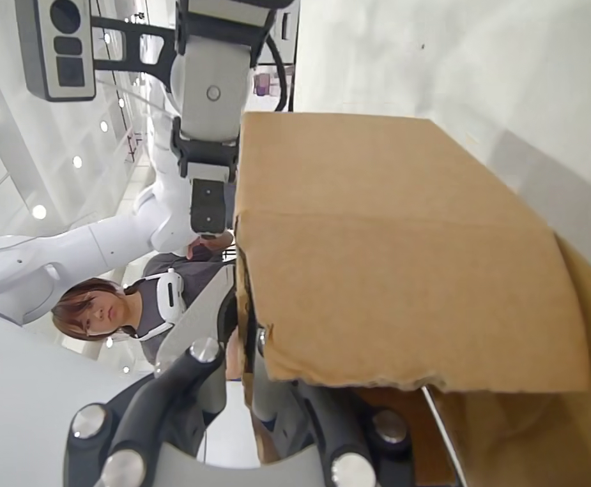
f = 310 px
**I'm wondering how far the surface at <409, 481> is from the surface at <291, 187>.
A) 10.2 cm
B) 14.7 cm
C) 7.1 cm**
C)

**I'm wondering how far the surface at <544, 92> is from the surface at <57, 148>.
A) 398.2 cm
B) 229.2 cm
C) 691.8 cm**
C)

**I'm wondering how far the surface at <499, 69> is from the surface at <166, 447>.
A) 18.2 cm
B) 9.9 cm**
A)

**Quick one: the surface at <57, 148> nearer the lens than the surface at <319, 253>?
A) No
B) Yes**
A)

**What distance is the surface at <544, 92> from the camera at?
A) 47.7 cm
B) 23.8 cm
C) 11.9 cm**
C)

